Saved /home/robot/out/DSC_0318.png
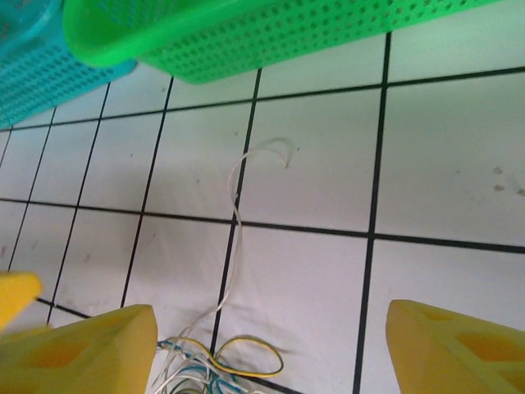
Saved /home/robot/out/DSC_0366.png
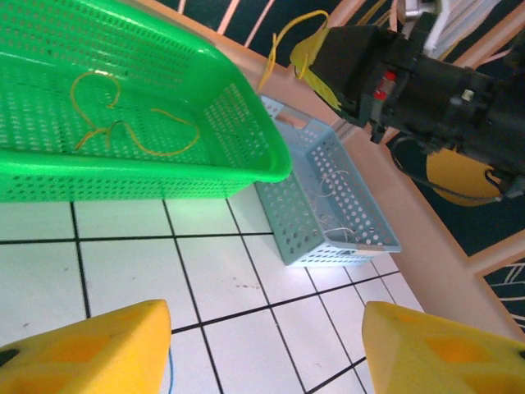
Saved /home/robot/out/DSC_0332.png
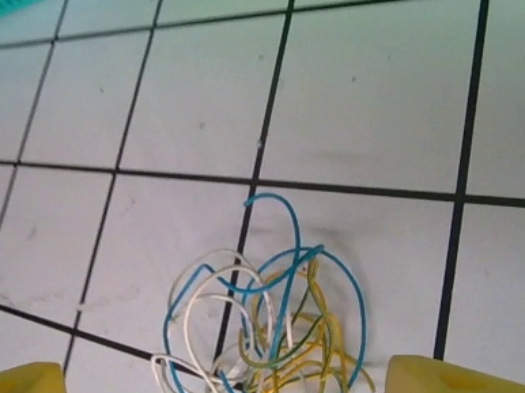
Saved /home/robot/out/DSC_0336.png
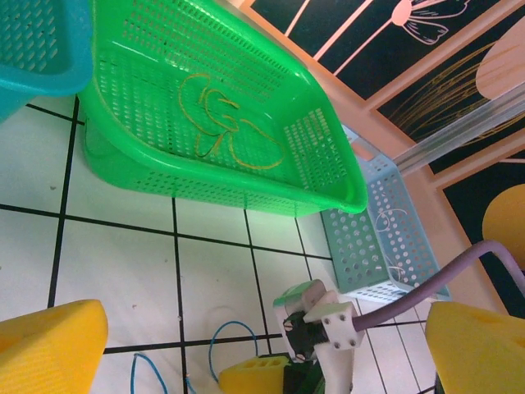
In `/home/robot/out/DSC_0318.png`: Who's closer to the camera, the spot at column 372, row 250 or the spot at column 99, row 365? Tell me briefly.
Closer: the spot at column 99, row 365
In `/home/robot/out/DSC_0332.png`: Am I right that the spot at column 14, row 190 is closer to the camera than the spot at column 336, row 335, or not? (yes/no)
No.
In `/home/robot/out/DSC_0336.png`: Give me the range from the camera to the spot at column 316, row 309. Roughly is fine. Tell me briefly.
The depth is 19 centimeters.
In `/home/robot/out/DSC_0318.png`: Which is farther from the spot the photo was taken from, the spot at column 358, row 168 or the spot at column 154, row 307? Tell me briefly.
My answer is the spot at column 154, row 307.
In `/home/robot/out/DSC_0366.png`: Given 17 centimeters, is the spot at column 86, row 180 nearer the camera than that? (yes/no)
No.
